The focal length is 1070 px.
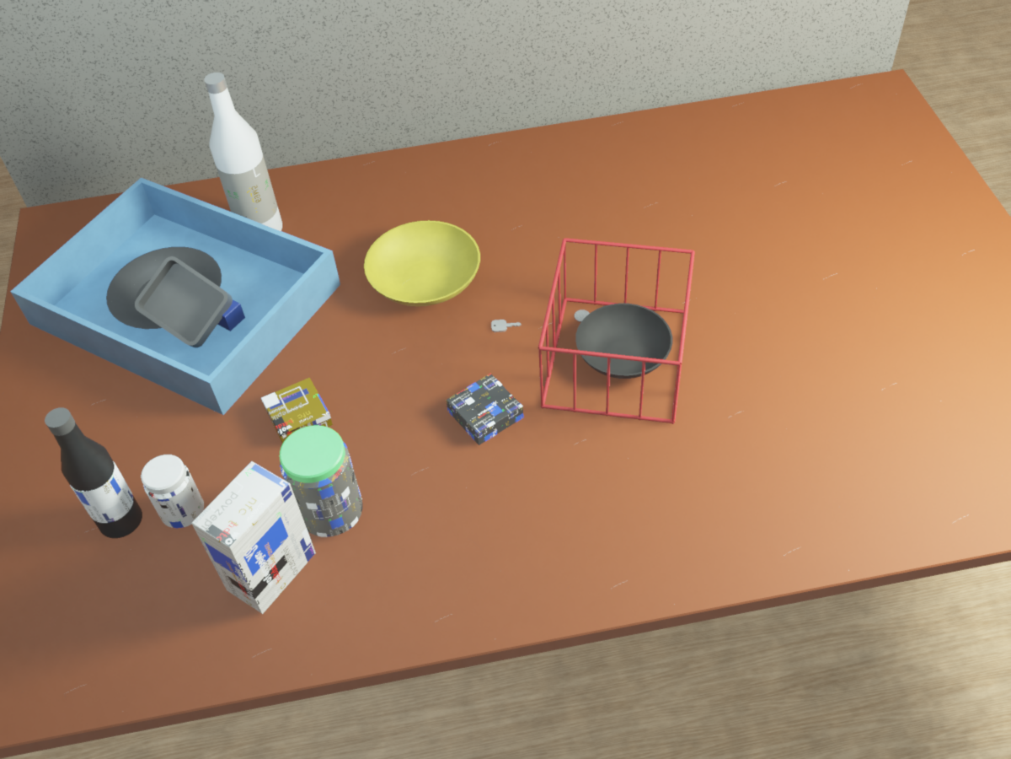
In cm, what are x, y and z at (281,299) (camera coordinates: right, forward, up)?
(-33.8, 161.7, 12.0)

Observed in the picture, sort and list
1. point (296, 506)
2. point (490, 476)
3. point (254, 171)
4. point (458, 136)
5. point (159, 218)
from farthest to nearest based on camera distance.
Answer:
point (458, 136)
point (159, 218)
point (254, 171)
point (490, 476)
point (296, 506)

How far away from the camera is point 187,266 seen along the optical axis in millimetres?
1642

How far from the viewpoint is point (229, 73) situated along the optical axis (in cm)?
183.9

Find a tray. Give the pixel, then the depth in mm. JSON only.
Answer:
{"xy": [183, 302], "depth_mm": 1661}

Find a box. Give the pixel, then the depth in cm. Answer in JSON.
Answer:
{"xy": [255, 536], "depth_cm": 127.7}

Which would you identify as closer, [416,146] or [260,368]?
[260,368]

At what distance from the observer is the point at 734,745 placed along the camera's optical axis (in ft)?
6.830

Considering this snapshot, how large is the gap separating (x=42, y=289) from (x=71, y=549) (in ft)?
1.565

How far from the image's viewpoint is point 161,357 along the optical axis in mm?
1556

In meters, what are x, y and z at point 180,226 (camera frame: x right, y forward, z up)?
(-0.559, 1.843, 0.263)

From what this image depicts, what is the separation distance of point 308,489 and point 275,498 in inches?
2.64

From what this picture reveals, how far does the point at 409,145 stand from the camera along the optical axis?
6.633ft

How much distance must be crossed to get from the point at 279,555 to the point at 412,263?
59.5 cm

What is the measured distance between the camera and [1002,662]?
85.05 inches

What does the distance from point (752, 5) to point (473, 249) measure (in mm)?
708

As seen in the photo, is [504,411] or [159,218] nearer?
[504,411]

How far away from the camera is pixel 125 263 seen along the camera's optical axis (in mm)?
1791

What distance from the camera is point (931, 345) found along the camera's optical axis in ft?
5.222
